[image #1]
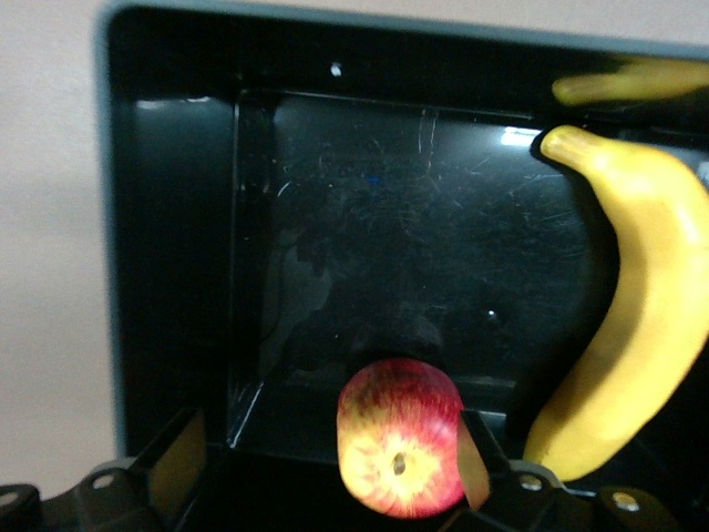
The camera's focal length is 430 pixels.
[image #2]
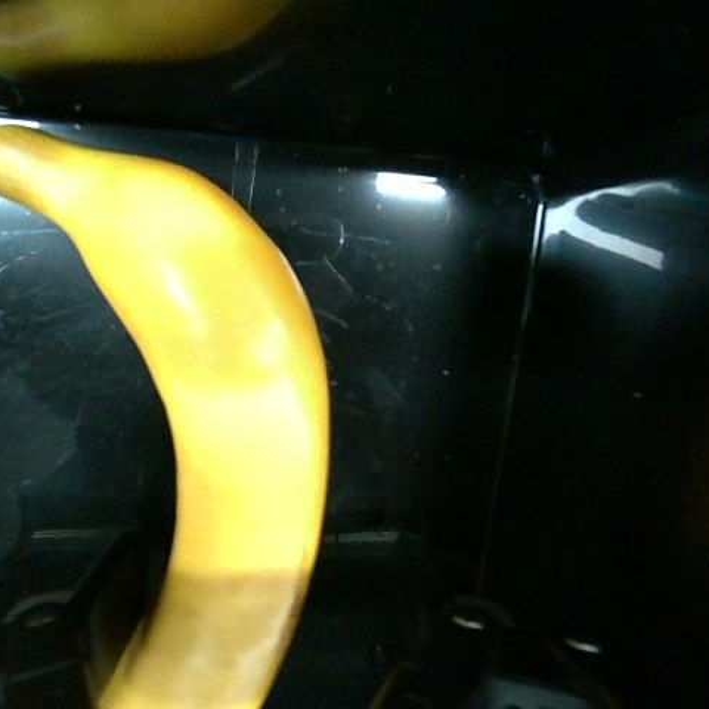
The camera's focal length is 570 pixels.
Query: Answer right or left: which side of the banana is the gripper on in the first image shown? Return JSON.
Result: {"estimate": "left"}
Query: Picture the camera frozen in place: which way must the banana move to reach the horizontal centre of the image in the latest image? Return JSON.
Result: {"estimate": "right"}
